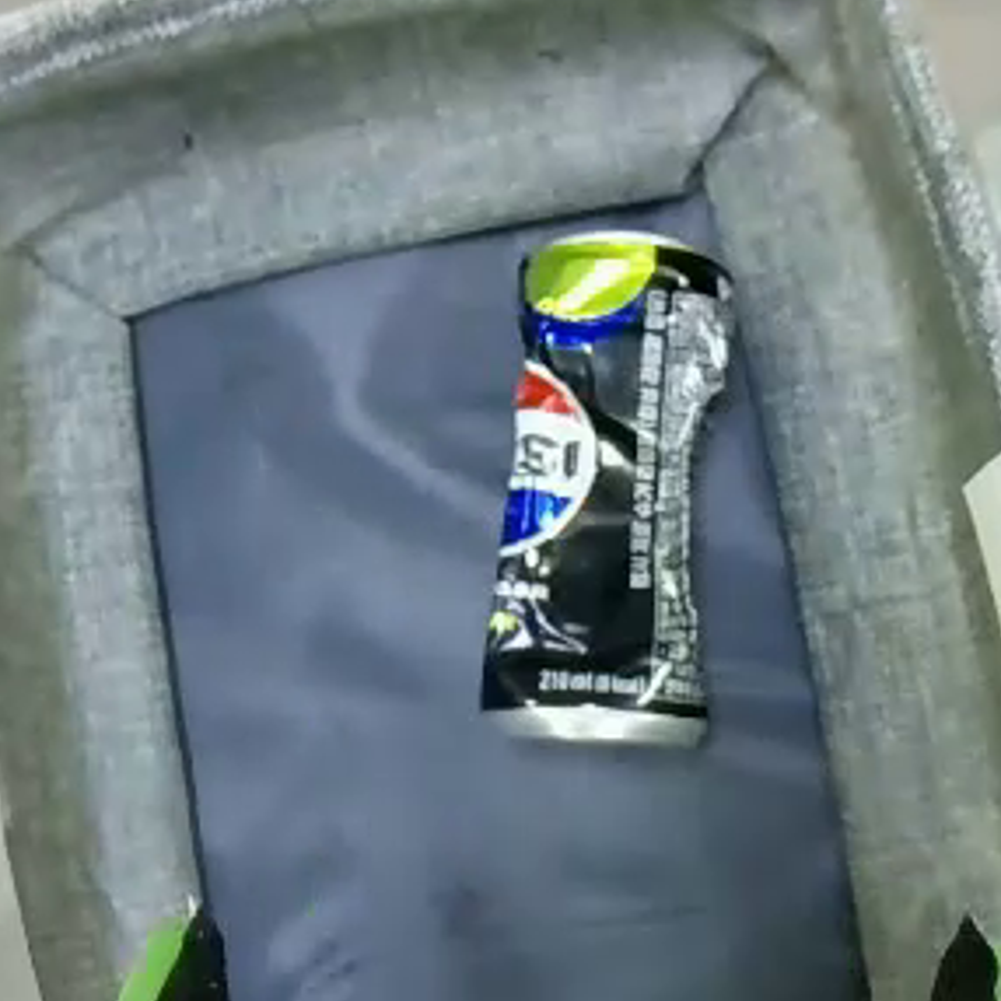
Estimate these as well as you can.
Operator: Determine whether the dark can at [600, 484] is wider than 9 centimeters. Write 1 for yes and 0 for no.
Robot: 0
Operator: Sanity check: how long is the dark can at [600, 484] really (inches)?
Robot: About 4.3 inches
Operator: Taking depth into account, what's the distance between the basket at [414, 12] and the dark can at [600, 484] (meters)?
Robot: About 0.112 meters
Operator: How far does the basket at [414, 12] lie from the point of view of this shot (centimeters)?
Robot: About 25.1 centimeters
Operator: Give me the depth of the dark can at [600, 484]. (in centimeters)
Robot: About 27.2 centimeters
